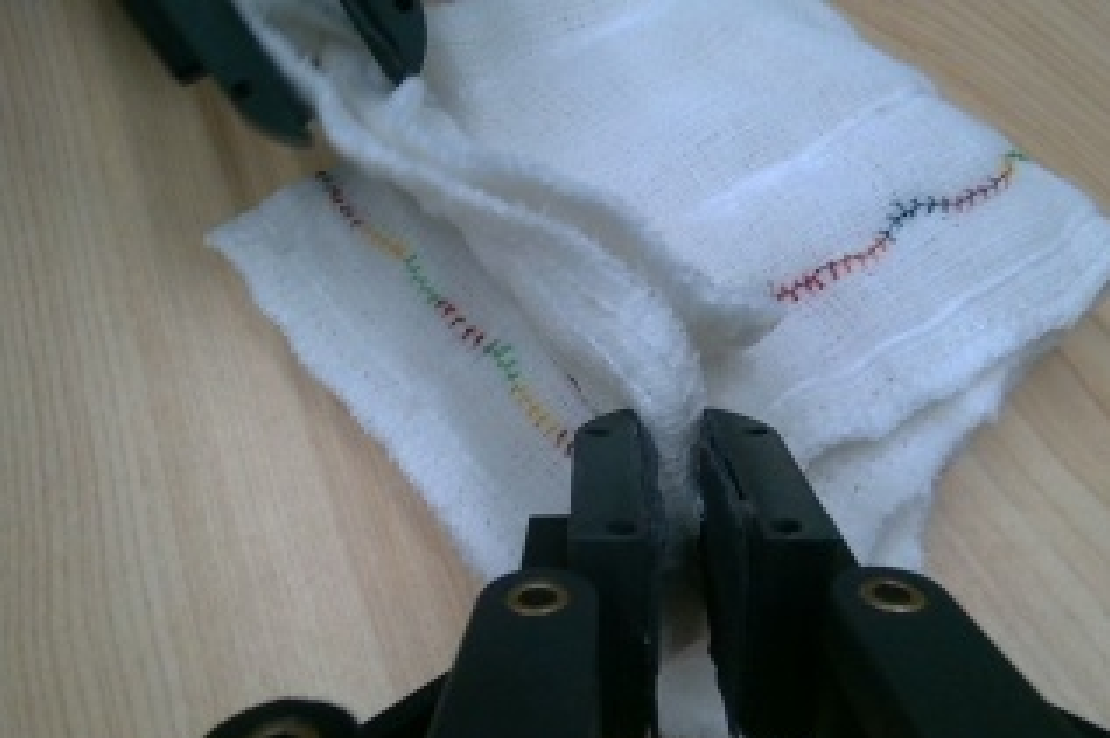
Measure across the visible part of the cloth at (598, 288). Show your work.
Real span ≈ 16.3 cm
Opposite edges: (253, 288), (1104, 288)
Span in pixels = 1104 - 253 = 851 px
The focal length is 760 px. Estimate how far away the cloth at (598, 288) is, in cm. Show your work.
Distance from the camera = focal length · real span / span in pixels = 760 · 16.3 / 851 = 14.6 cm
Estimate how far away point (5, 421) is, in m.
0.148
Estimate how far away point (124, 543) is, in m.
0.137
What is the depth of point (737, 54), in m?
0.155
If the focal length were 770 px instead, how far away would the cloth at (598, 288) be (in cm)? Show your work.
Distance from the camera = focal length · real span / span in pixels = 770 · 16.3 / 851 = 14.7 cm
